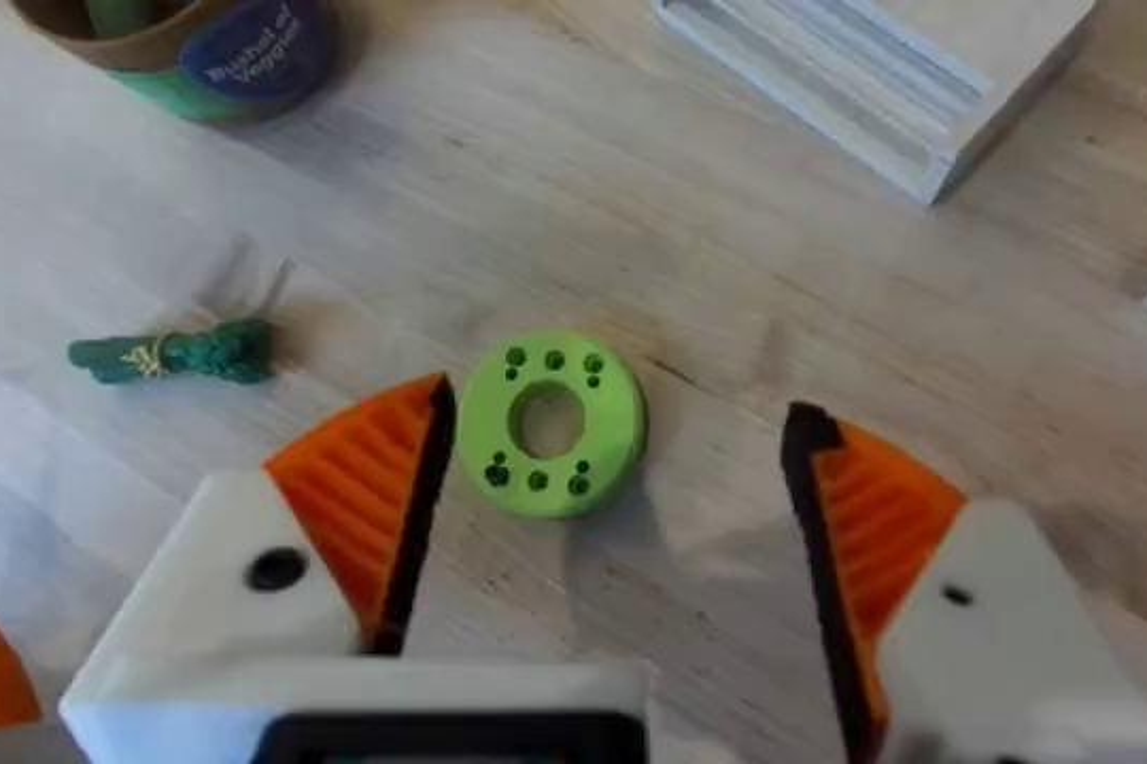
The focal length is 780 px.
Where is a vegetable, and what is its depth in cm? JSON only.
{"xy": [181, 353], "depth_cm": 39.9}
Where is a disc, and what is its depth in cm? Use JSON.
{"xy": [549, 425], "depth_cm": 37.9}
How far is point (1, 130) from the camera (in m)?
0.478
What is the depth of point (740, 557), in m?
0.355
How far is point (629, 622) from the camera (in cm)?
35.6
